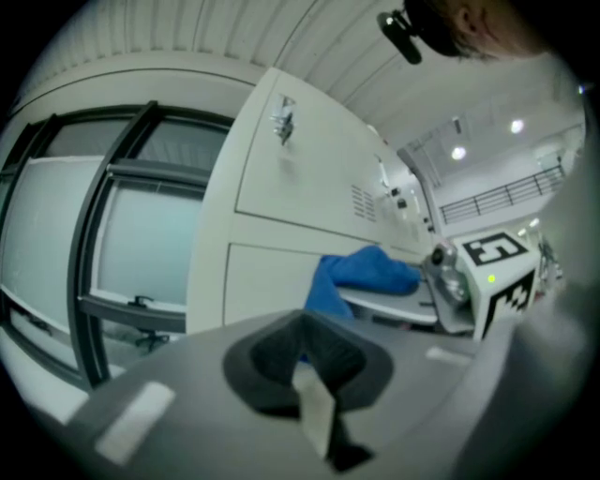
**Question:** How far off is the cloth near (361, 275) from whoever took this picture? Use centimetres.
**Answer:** 12.3 centimetres

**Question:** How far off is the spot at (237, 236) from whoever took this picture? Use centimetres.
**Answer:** 12.6 centimetres

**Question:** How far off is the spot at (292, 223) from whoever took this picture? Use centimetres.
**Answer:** 15.9 centimetres

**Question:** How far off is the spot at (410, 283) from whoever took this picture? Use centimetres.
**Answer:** 10.8 centimetres

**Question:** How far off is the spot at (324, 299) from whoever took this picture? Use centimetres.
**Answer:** 12.3 centimetres

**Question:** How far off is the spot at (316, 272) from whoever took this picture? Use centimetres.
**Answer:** 15.0 centimetres

